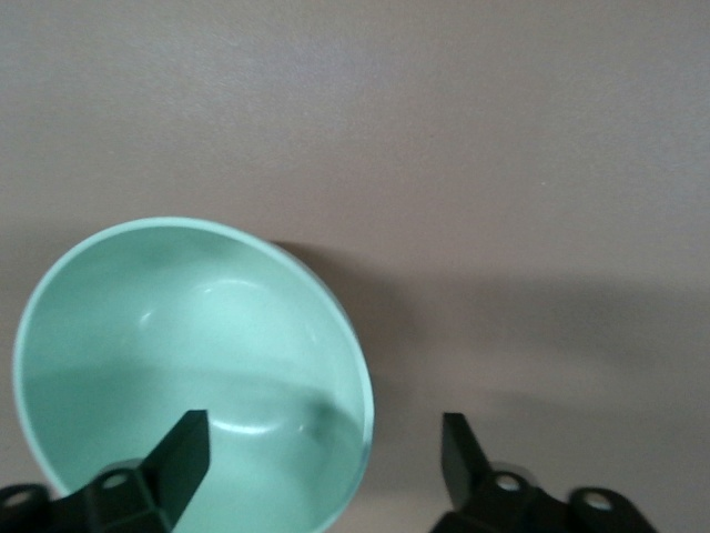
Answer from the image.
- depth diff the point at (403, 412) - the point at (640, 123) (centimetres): 3.4
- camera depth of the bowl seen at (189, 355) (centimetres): 20.1
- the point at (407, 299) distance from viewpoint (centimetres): 19.4
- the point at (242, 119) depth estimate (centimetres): 18.9
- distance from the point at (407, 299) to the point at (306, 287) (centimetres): 4.6
